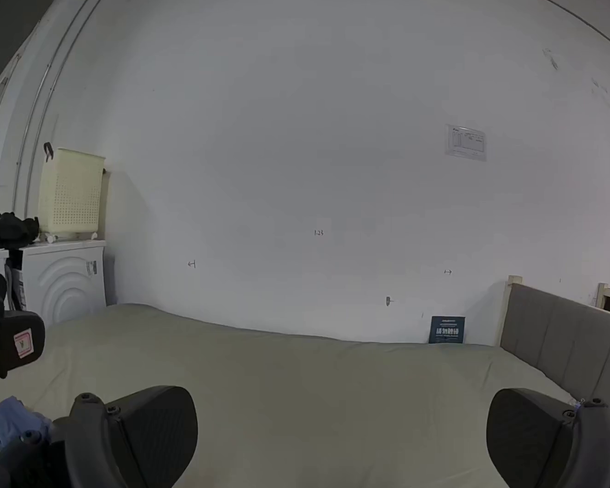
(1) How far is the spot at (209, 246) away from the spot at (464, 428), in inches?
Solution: 49.4 in
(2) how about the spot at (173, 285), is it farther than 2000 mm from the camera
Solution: No.
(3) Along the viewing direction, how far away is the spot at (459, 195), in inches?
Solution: Around 41.6 in.
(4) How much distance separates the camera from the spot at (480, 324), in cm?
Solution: I'd estimate 104.3 cm.
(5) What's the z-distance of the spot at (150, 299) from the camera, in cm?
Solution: 132.9 cm, roughly.
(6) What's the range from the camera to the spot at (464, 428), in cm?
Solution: The spot at (464, 428) sits about 44.6 cm away.
